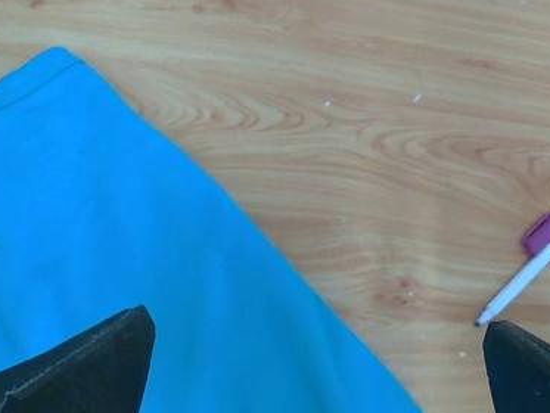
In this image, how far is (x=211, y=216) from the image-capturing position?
32.1cm

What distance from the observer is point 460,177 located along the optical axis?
0.386m

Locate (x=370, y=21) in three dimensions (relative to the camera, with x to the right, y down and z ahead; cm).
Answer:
(6.7, -12.8, 40.6)

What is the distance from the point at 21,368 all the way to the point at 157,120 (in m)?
0.270

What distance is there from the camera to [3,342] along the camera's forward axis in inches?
11.26

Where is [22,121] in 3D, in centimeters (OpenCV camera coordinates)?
(-13.0, -4.3, 31.1)

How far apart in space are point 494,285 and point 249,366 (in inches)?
6.87

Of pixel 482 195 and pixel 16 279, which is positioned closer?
pixel 16 279

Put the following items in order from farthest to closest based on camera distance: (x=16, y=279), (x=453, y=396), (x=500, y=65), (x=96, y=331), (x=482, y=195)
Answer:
(x=500, y=65), (x=482, y=195), (x=453, y=396), (x=16, y=279), (x=96, y=331)

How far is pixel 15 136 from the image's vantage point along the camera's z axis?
1.011 feet

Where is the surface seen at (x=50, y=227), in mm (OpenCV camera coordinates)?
(-114, 11, 303)

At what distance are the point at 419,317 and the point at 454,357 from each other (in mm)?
34

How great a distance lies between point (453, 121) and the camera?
15.59 inches

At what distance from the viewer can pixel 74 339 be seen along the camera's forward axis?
0.123m

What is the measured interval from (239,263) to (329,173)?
0.304ft

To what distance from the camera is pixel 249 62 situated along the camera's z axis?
15.07 inches

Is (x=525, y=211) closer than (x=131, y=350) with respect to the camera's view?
No

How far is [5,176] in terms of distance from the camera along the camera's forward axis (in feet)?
0.992

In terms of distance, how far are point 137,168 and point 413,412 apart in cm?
20.7

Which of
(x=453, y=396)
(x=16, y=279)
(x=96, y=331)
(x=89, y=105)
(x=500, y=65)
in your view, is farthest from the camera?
(x=500, y=65)

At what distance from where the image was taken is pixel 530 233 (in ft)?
1.244

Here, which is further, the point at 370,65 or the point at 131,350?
the point at 370,65

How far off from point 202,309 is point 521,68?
0.290m
